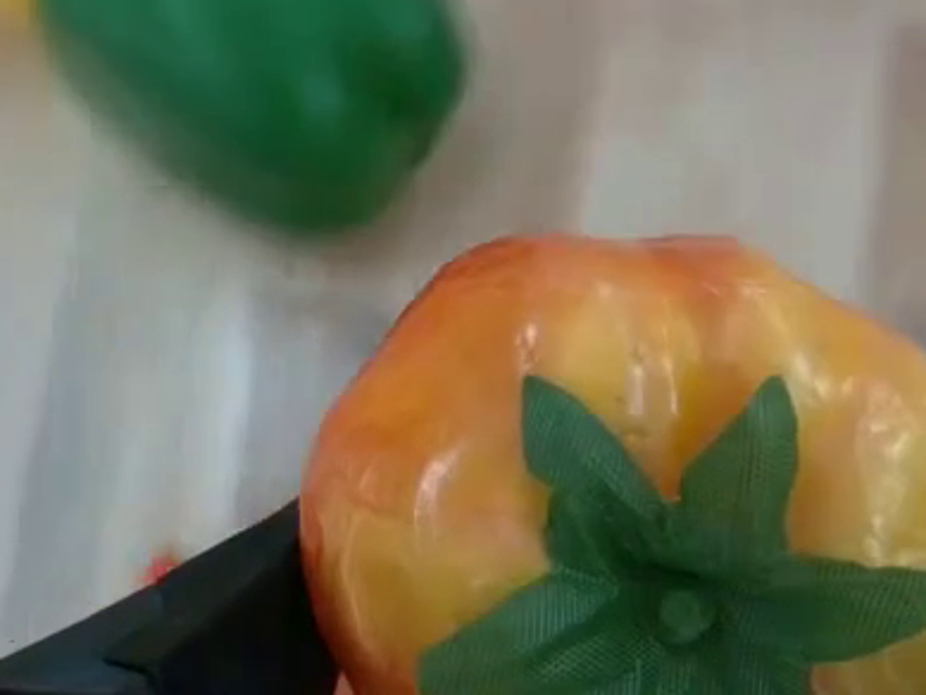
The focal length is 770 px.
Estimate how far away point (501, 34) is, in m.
0.220
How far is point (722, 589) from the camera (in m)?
0.070
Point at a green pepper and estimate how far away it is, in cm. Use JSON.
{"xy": [270, 65], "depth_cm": 14.8}
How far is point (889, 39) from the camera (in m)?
0.235
